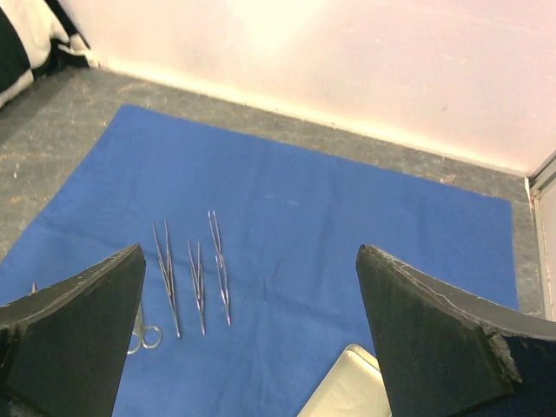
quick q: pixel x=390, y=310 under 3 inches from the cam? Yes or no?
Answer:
No.
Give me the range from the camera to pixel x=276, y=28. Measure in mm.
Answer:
About 658 millimeters from the camera.
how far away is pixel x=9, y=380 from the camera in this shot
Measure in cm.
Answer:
Estimated at 6.4 centimeters.
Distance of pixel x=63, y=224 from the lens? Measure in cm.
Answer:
56.9 centimeters.
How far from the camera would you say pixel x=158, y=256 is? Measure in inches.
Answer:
Depth: 21.7 inches.
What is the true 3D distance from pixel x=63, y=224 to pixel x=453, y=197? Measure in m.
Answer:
Estimated: 0.644 meters.
